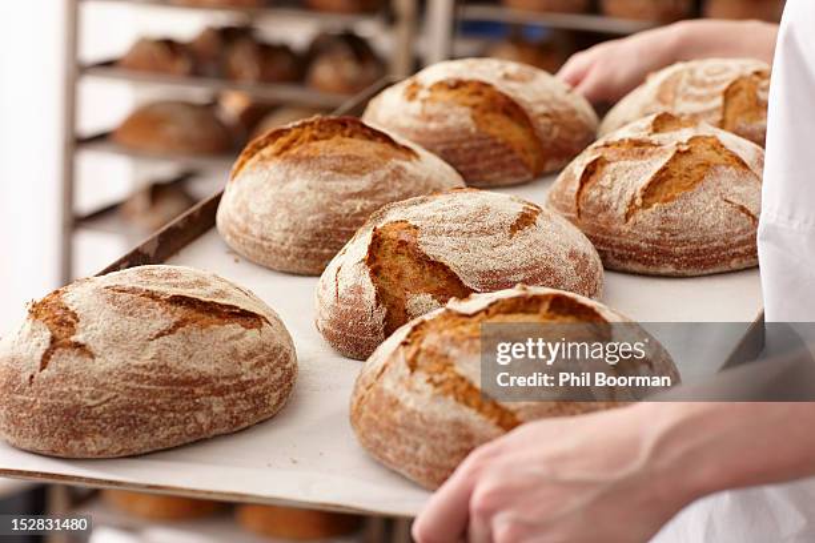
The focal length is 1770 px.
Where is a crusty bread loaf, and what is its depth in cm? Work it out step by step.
Location: (446, 381)
Opposite edges: (356, 429), (617, 314)
Size in pixels = √((617 - 356)² + (429 - 314)²) = 285 px
True size ≈ 20.0 cm
Depth = focal length · true size / size in pixels = 1770 · 20.0 / 285 = 124.2 cm
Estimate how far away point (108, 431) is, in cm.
125.8
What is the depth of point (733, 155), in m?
1.543
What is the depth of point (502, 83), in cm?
170.5
